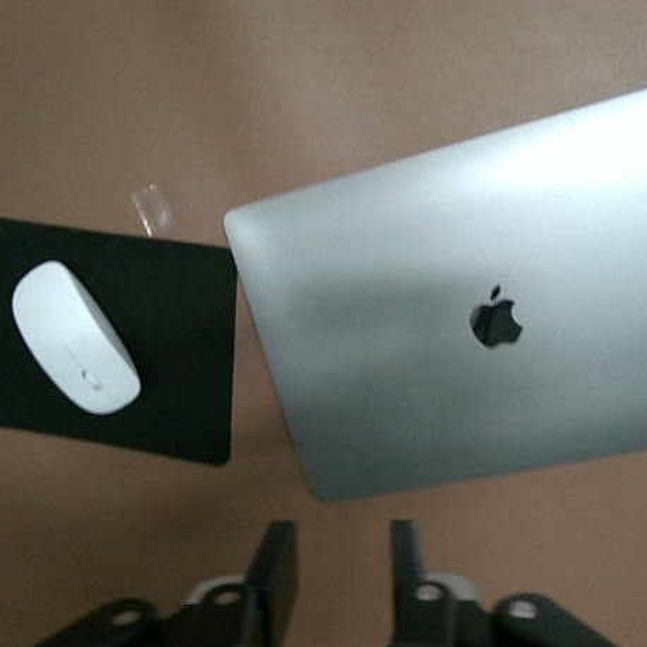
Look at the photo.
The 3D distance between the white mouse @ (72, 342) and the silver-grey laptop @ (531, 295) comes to 30.6 cm.
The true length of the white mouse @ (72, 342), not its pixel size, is 11.2 cm.
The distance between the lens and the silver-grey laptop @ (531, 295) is 33.3 cm.
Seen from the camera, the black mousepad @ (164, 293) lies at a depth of 37.7 cm.
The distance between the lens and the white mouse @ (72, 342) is 37.2 cm.
